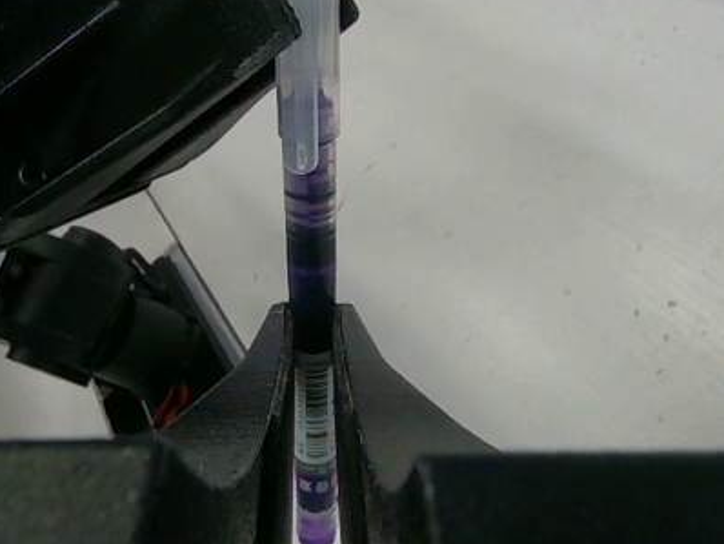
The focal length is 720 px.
camera to the spot at pixel (537,37) distance pls
about 449 mm
camera to the spot at pixel (275,362) distance pls
about 109 mm
camera to the spot at pixel (488,79) distance pls
about 460 mm
camera to the spot at pixel (452,408) distance pls
about 378 mm
